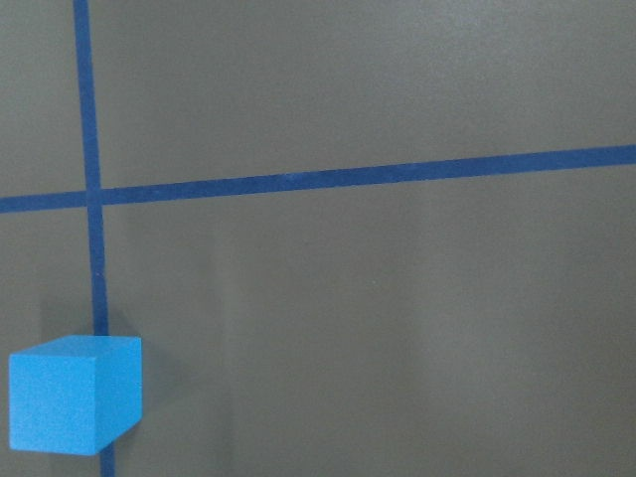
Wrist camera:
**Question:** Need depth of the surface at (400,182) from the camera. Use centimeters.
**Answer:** about 25.6 centimeters

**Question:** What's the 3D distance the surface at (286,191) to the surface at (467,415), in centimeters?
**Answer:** about 16.1 centimeters

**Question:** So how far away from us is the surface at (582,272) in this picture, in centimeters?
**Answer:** about 24.3 centimeters

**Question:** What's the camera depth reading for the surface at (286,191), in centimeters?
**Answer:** about 26.6 centimeters

